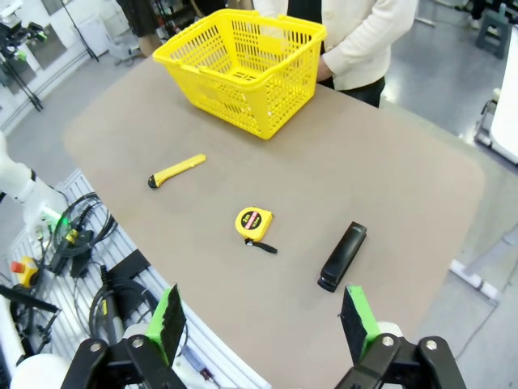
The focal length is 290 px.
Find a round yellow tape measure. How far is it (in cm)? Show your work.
Pixel: (252, 220)
Edge pixels: (252, 207), (257, 245)
Size in the image = sqrt((257 - 252)^2 + (245 - 207)^2) = 38 px
Physical size: about 7.2 cm
Depth = focal length * physical size / size in the image = 290 * 7.2 / 38 = 54.9 cm
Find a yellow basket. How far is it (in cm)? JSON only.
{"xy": [245, 66], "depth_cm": 79.1}
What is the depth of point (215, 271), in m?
0.52
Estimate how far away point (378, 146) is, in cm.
58.5
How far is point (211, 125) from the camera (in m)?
0.72
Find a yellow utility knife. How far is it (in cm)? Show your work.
Pixel: (163, 176)
Edge pixels: (148, 185), (202, 154)
Size in the image = sqrt((202 - 148)^2 + (185 - 154)^2) = 62 px
Physical size: about 14.3 cm
Depth = focal length * physical size / size in the image = 290 * 14.3 / 62 = 66.9 cm
